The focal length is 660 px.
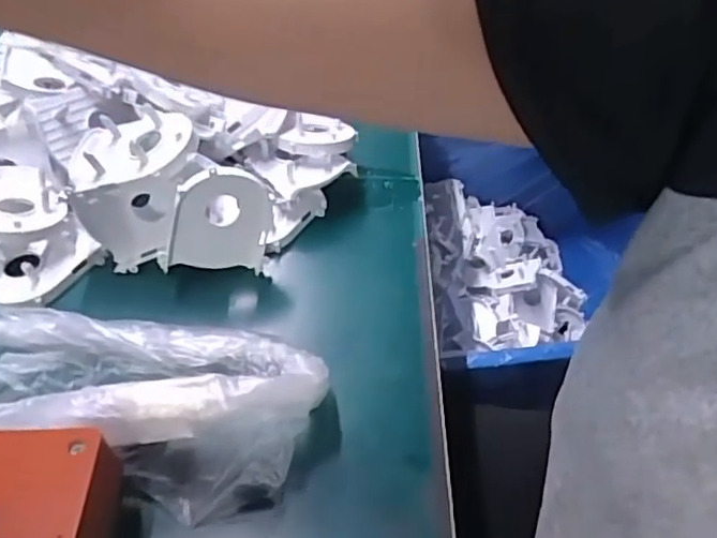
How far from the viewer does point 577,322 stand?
34.99 inches

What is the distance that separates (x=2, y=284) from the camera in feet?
1.514

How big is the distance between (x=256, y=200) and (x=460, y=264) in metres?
0.467

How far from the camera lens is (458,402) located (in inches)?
24.25

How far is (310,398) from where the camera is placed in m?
0.381

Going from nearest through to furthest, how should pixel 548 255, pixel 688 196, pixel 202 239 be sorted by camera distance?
1. pixel 688 196
2. pixel 202 239
3. pixel 548 255

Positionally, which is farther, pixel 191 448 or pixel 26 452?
pixel 191 448

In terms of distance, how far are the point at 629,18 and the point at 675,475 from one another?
165 mm

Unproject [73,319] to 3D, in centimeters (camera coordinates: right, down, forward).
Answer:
(-17.9, 3.2, 42.7)

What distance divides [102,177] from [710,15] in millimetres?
366

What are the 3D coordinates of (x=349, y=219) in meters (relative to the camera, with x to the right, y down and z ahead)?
(-0.006, -0.039, 0.521)

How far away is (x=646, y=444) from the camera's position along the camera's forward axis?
24.6 cm

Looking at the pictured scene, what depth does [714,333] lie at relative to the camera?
0.717 ft

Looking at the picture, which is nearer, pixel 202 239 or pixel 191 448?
pixel 191 448

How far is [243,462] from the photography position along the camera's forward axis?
1.236ft

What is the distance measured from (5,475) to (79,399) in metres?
0.054

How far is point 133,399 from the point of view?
0.361m

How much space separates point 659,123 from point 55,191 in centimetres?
41.7

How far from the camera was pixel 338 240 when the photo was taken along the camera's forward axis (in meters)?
0.521

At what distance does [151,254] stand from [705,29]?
388mm

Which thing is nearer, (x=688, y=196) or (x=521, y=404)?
(x=688, y=196)

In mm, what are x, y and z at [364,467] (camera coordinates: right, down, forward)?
(4, 119, 395)

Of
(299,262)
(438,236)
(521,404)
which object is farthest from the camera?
(438,236)
